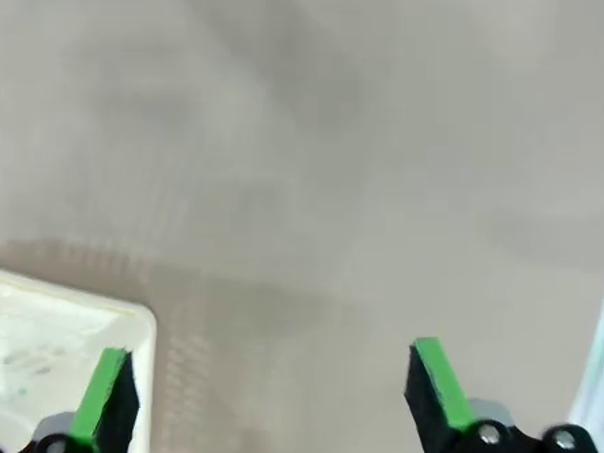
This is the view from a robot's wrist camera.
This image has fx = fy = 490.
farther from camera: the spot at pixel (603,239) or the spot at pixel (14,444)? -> Looks like the spot at pixel (603,239).
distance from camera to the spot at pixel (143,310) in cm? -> Estimated at 36 centimetres.
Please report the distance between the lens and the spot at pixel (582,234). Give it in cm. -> That's 32 centimetres.
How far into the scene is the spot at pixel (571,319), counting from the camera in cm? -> Roughly 34 centimetres.
